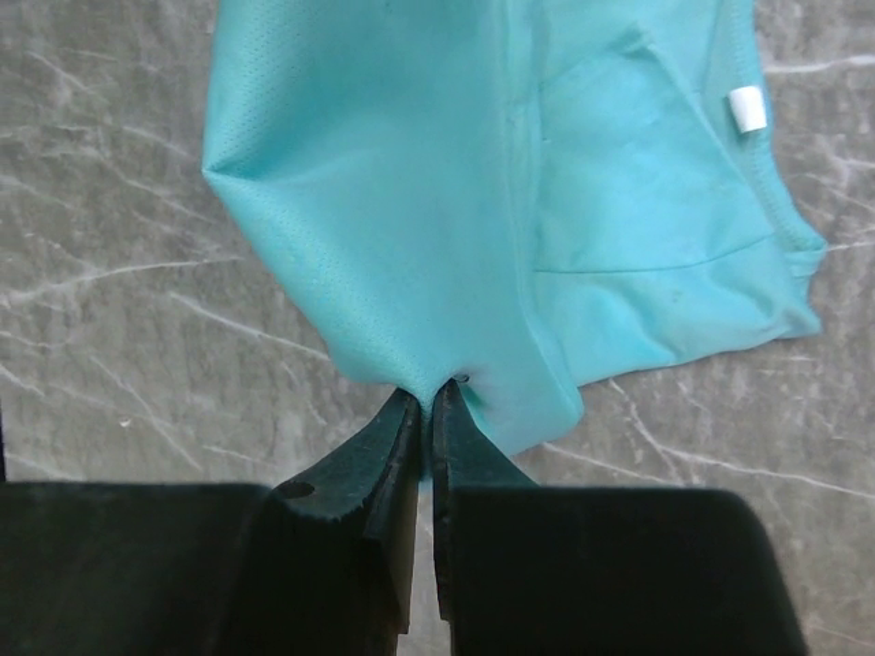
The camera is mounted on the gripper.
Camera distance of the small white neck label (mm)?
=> The camera is 303 millimeters from the small white neck label.
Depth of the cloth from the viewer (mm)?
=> Roughly 312 millimeters from the viewpoint.
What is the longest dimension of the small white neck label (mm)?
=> It's 25 millimeters long.
